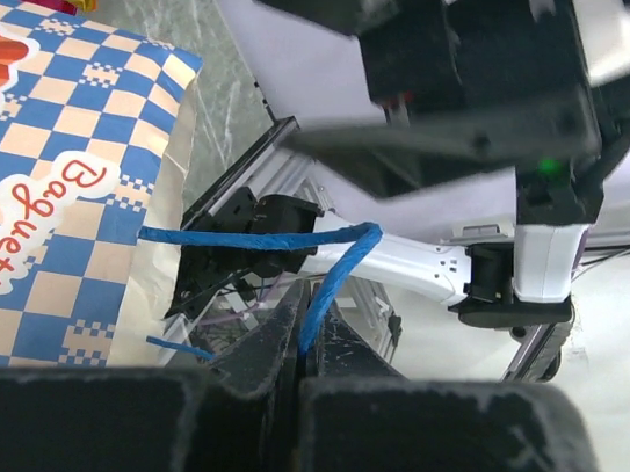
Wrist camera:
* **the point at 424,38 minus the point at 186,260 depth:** -32.9 centimetres.
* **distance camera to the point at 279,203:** 50.6 centimetres.
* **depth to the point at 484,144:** 18.0 centimetres.
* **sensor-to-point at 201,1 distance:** 61.9 centimetres.
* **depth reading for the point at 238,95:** 66.7 centimetres.
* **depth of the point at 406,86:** 22.4 centimetres.
